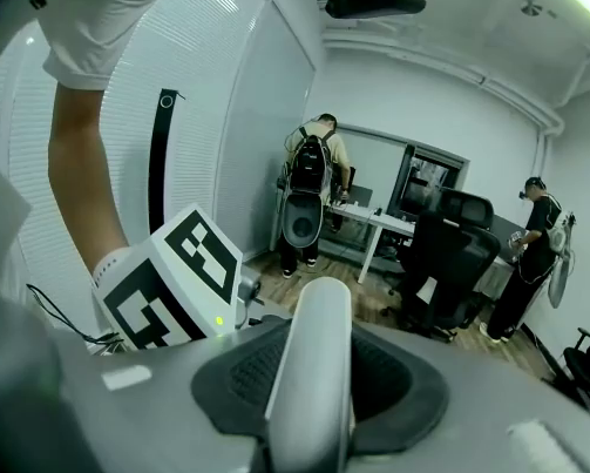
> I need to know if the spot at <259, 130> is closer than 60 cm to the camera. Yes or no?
No
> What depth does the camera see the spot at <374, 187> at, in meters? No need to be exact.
2.25 m
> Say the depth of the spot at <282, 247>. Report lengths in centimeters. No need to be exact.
173 cm
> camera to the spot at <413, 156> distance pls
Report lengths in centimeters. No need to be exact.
197 cm
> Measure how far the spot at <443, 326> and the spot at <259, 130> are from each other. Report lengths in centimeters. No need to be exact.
201 cm
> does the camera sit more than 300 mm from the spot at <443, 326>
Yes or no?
Yes
